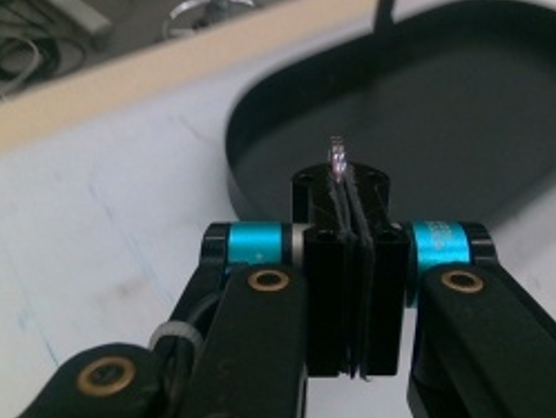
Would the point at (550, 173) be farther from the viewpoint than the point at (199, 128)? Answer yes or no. no
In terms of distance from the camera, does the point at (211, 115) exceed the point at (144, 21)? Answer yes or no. no
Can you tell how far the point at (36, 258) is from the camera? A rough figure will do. 0.25 m
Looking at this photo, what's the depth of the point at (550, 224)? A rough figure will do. 0.27 m
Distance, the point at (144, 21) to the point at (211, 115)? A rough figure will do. 1.35 m
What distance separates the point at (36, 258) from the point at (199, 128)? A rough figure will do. 0.12 m
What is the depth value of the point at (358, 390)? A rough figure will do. 0.21 m
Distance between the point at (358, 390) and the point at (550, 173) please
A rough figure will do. 0.15 m
